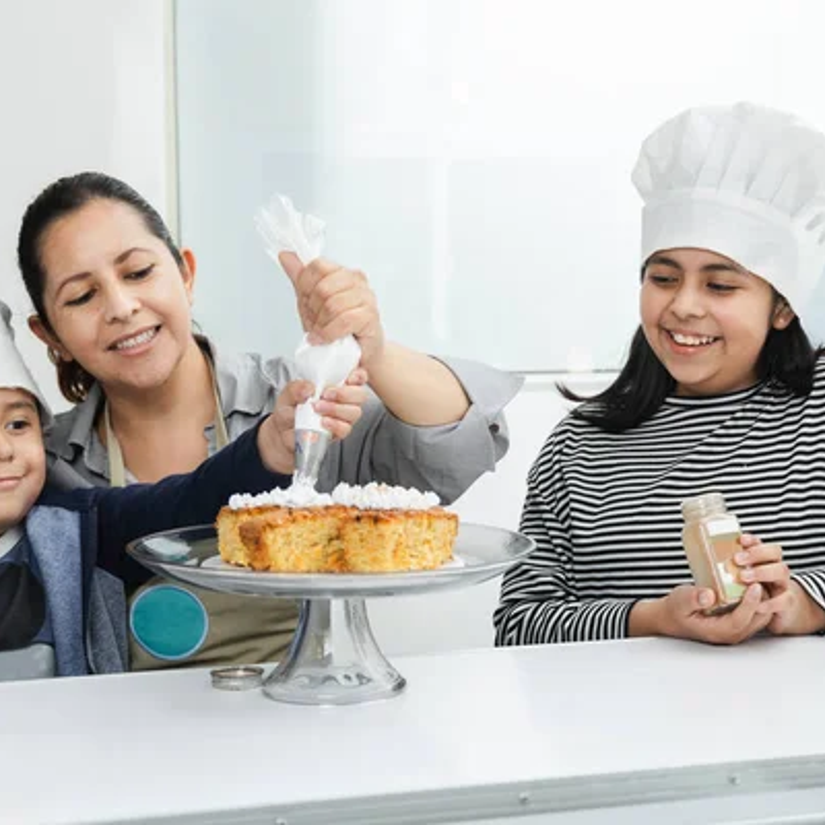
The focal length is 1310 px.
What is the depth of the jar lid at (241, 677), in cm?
97.2
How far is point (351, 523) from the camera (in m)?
0.98
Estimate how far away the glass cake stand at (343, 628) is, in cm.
93.5
